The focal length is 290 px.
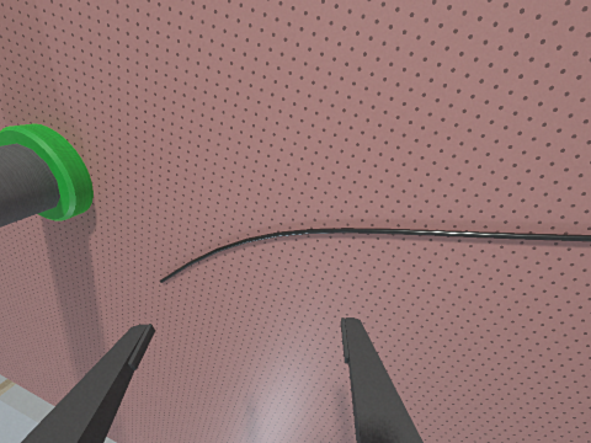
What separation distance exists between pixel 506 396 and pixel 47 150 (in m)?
0.438

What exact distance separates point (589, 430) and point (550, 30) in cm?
29.4

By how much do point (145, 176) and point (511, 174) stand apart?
276 millimetres

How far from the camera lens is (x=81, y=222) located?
0.320m

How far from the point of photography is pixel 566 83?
13.6cm

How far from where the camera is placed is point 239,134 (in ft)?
0.699

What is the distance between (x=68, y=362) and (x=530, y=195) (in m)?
0.641

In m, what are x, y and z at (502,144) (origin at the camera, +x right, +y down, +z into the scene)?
(0.119, -0.044, 0.157)

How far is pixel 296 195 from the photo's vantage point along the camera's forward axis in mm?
217

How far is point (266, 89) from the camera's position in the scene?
0.192 m

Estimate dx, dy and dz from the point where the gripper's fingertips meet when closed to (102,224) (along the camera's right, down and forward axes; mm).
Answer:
(-174, -42, 181)

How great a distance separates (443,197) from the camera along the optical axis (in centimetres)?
18.0

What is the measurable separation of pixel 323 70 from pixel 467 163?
0.104 metres

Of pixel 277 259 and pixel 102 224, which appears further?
pixel 102 224

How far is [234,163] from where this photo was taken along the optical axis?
22.4 cm

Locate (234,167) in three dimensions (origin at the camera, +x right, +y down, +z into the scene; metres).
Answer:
(-0.046, -0.041, 0.226)

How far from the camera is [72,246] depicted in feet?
1.132

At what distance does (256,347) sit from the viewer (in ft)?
1.020

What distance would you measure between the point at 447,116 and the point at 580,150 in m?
0.072

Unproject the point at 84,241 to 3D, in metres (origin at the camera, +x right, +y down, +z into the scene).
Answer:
(-0.229, 0.022, 0.333)

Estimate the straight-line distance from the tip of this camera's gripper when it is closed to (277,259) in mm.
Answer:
121
